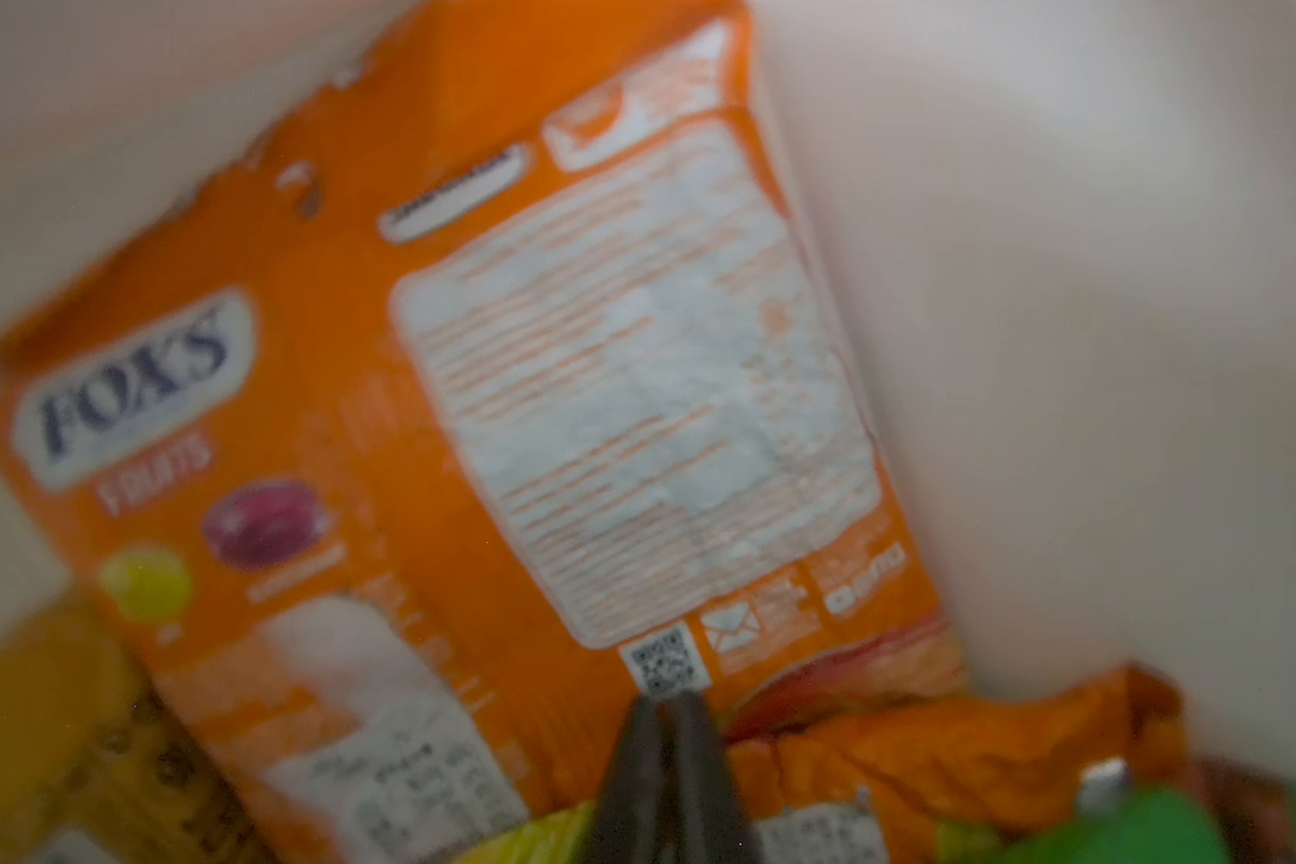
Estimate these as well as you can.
Looking at this picture, how long is the white label at (121, 397)? Use a full sentence.
Answer:
Based on the photo, the length of the white label at (121, 397) is estimated at 4.1 cm.
